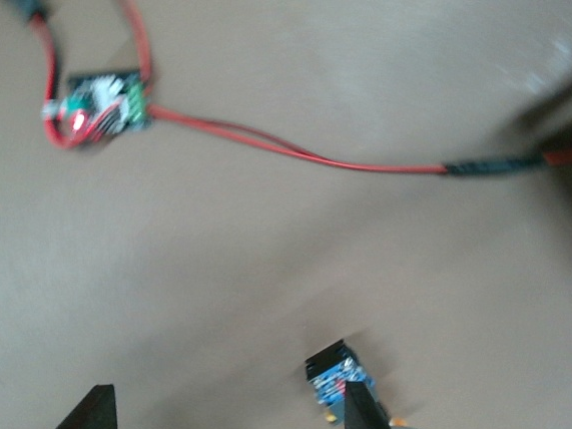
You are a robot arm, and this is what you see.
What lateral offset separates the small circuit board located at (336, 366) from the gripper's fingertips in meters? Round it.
0.06 right
